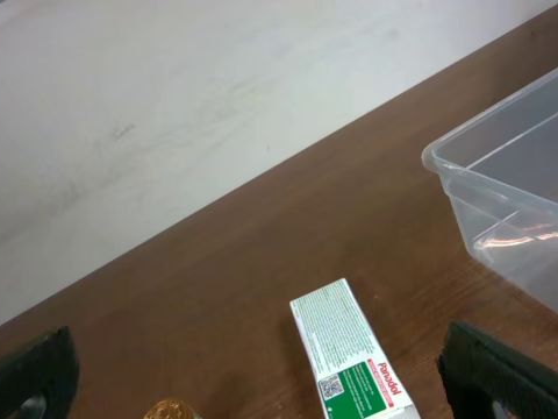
wrist-cam end effector alignment to the box @ (358, 383): 0.060 m to the right, then 0.127 m down
fingertip plane to the box @ (358, 383): 0.092 m
